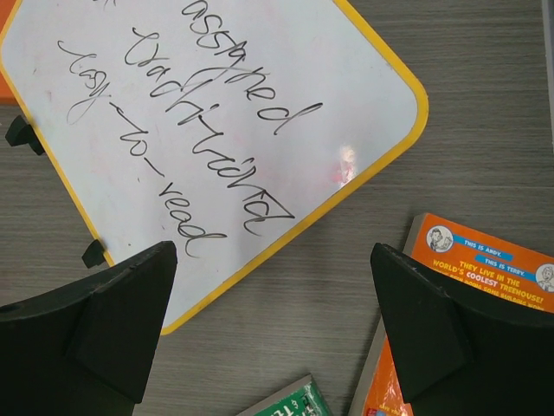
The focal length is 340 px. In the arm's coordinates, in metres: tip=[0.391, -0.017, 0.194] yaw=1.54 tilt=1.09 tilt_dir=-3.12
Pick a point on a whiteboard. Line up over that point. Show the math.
Whiteboard: at (209, 126)
Going straight down, the gripper lands at: (294, 266)
Gap right in the image ≈ -0.056 m
Gap up in the image ≈ 0.095 m
Image right, in the arm's axes = (cos(yaw), sin(yaw)) = (cos(1.54), sin(1.54)) = (0.031, 1.000)
Image up, in the arm's axes = (-sin(yaw), cos(yaw)) = (-1.000, 0.031)
Move = gap right * image right + gap up * image up = -0.056 * (0.031, 1.000) + 0.095 * (-1.000, 0.031) = (-0.097, -0.053) m
New position = tip + move = (0.391, -0.017) + (-0.097, -0.053) = (0.294, -0.070) m
Distance to move = sqrt((-0.097)^2 + (-0.053)^2) = 0.111 m
Lined up already (within 0.02 m)? 0.111 >= 0.02, so no
